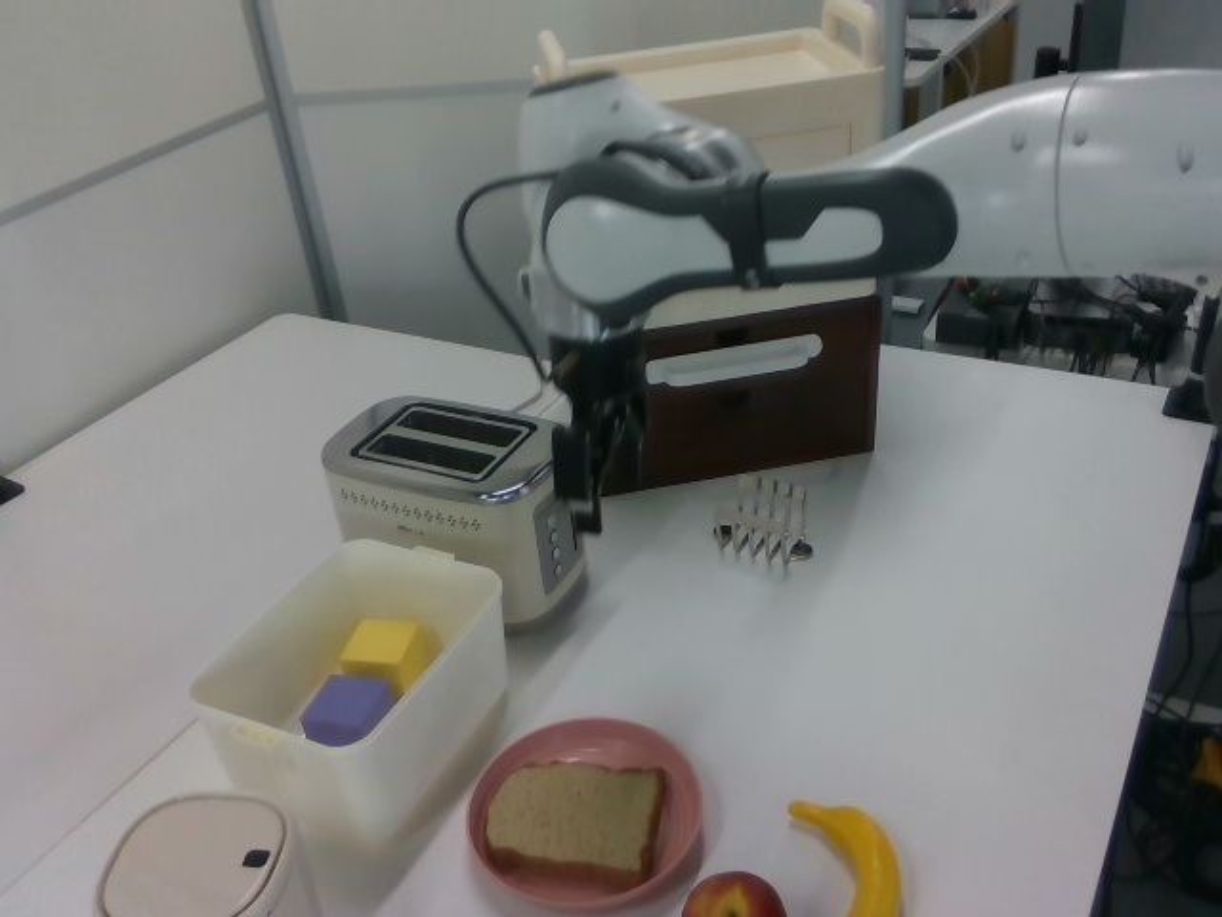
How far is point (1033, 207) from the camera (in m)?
0.61
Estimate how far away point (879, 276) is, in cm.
64.6
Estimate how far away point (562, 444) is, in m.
0.88
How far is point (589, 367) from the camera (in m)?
0.88
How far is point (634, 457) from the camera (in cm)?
99.7
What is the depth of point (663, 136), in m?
0.76
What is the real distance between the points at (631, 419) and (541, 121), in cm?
25.8
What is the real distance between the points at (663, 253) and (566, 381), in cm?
22.1
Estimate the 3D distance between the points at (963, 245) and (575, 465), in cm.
35.0
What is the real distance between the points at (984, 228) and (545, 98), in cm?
31.6
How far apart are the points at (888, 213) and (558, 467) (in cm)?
35.1
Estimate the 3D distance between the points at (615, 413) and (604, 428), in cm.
2.4
